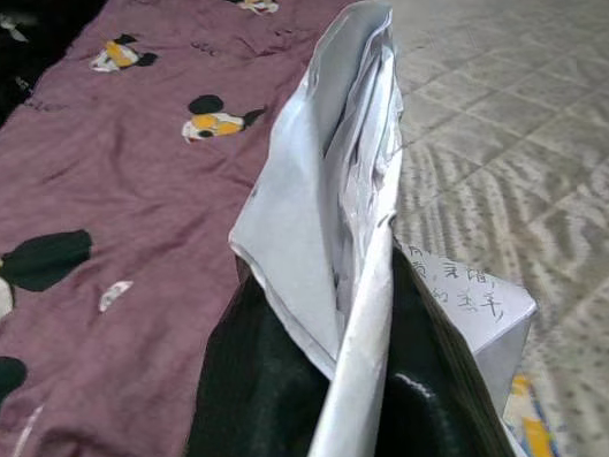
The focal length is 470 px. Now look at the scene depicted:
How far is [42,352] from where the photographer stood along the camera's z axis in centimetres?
40.8

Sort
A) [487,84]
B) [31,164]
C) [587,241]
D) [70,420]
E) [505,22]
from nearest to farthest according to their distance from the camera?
[70,420], [587,241], [31,164], [487,84], [505,22]

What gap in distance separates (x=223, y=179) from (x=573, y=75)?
0.59 m

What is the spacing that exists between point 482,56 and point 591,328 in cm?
54.5

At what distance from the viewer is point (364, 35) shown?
10.7cm

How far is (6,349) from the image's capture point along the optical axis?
1.364 ft

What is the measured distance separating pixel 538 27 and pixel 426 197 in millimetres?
557

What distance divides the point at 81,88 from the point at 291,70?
1.202ft

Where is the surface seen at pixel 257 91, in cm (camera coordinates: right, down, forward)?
(-7.6, -21.8, 73.7)

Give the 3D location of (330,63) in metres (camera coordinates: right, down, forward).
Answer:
(0.006, -0.036, 0.101)

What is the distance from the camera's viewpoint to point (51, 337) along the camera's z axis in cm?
41.9

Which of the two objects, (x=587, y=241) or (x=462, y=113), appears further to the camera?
(x=462, y=113)

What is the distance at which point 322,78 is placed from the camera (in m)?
0.10

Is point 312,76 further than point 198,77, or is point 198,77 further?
point 198,77

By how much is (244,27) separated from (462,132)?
48.6 centimetres

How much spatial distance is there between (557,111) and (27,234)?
2.411 ft

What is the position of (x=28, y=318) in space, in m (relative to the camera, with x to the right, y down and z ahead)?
(-0.265, 0.086, 0.439)

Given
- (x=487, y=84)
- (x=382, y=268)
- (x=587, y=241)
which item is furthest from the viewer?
(x=487, y=84)

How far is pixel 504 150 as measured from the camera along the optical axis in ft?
2.08

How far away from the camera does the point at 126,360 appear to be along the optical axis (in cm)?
33.3

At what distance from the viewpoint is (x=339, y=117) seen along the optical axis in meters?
0.10

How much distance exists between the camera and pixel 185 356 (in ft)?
1.16

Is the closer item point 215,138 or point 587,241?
point 587,241
